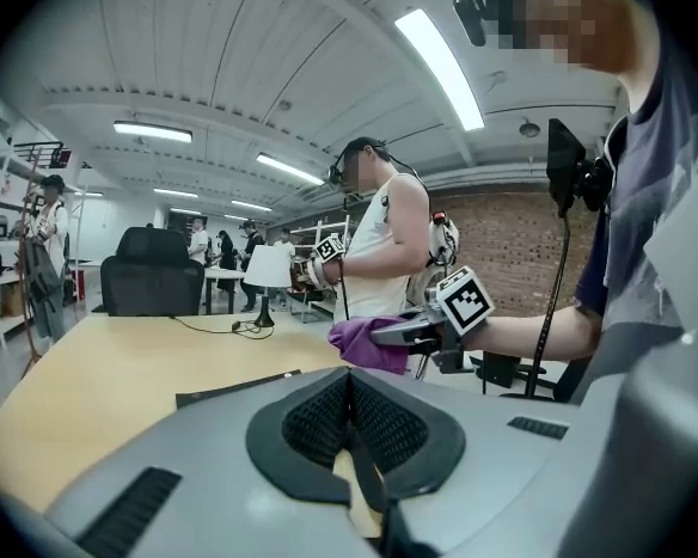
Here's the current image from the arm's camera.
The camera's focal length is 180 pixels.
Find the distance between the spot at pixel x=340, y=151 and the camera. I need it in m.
2.63 meters.
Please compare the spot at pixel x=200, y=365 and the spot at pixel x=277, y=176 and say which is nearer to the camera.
The spot at pixel x=200, y=365.
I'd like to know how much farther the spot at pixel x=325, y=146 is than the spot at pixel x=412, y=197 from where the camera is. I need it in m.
2.00 meters.
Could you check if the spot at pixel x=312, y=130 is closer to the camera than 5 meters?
Yes.
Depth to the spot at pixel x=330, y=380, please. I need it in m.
0.09 meters.
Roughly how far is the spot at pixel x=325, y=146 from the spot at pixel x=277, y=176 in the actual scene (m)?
1.71 meters.
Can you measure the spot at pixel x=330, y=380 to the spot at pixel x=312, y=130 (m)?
3.07 meters.
